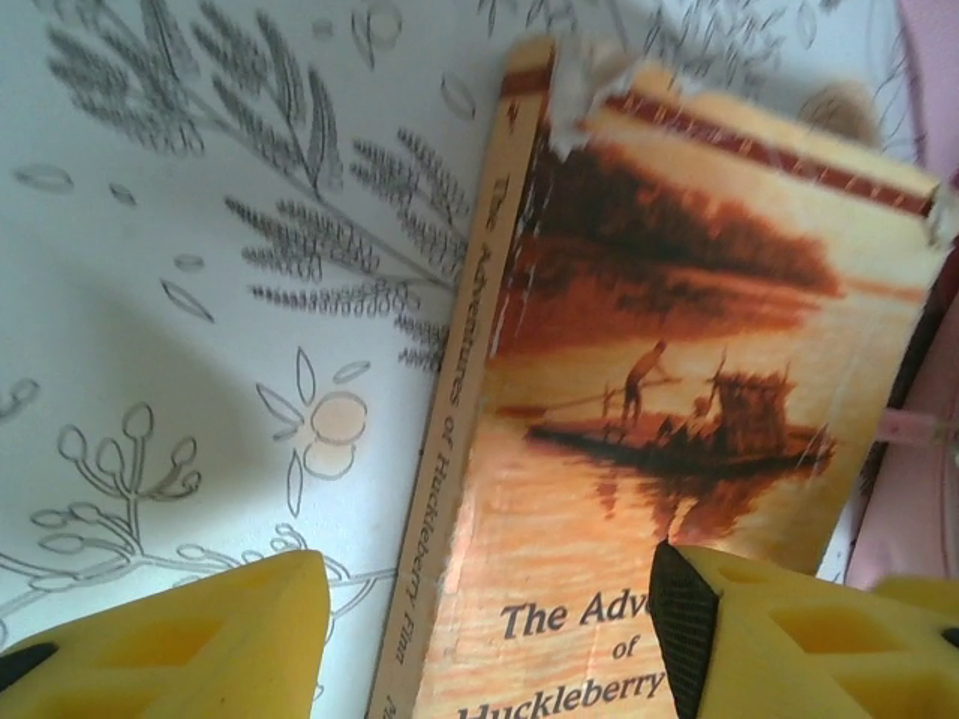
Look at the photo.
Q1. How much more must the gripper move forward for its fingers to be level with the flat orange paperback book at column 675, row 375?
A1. around 3.5 centimeters

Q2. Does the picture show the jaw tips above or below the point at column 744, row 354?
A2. below

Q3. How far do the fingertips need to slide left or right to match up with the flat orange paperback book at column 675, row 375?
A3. right 3.6 centimeters

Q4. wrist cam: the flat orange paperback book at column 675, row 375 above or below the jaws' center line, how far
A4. up 1.8 centimeters

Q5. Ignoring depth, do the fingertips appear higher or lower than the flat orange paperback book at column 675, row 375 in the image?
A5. lower

